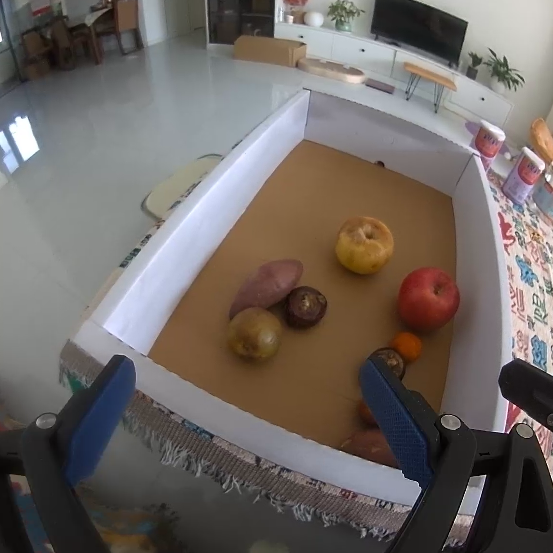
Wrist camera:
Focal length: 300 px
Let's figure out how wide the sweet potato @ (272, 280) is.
3.5 cm
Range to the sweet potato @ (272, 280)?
25.9 cm
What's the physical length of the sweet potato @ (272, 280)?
7.4 cm
